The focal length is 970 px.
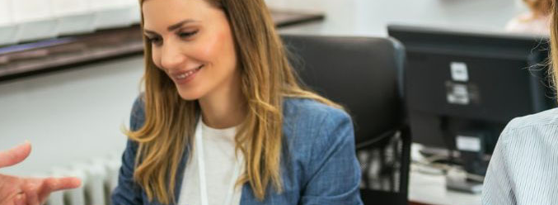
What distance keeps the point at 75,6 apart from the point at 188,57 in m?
1.27

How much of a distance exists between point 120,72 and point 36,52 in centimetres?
36

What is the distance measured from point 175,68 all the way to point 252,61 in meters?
0.16

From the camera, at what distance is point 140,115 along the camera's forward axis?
7.08 feet

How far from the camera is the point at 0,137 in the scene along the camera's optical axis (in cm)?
285

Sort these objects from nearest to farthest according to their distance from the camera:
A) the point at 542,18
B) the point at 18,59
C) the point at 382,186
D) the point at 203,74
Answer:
the point at 203,74, the point at 382,186, the point at 18,59, the point at 542,18

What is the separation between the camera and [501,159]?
1.75m

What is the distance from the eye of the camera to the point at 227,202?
6.48 feet

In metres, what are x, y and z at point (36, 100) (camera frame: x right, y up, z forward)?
(-0.75, 0.01, 2.95)

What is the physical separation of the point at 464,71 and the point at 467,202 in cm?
34

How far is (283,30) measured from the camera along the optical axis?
12.1 feet

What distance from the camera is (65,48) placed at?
9.89 ft

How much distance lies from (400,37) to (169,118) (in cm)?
88

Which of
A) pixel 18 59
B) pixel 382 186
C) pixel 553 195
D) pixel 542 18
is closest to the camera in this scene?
pixel 553 195

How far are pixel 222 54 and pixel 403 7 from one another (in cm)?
231

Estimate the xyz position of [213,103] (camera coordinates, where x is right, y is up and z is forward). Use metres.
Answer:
(-0.14, 0.00, 2.04)

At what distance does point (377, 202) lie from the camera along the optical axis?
93.2 inches

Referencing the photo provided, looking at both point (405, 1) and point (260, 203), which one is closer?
point (260, 203)

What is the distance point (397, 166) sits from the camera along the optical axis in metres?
2.35

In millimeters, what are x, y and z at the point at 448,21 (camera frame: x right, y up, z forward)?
(790, 378, 4552)

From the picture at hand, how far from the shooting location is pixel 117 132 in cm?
325

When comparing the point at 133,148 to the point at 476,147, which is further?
the point at 476,147

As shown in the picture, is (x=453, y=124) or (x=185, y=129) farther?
(x=453, y=124)
